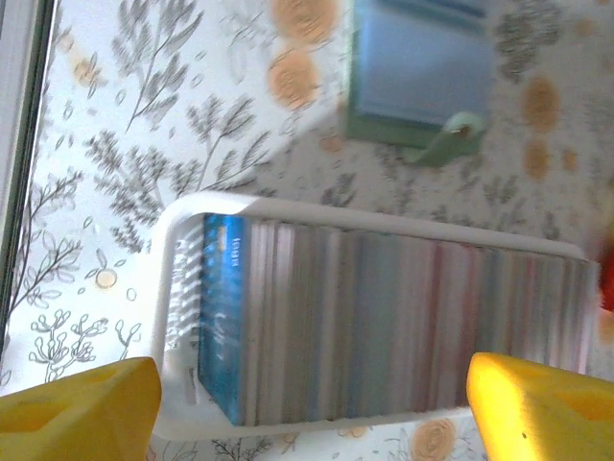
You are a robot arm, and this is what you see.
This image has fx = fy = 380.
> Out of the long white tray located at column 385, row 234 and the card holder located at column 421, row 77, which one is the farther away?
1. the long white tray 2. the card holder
2. the card holder
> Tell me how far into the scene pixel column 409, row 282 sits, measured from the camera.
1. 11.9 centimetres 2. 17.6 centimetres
2. 17.6 centimetres
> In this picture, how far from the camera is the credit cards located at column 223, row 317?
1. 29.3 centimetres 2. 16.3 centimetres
2. 16.3 centimetres
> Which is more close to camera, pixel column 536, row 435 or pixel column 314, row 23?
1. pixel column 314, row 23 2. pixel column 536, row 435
2. pixel column 536, row 435
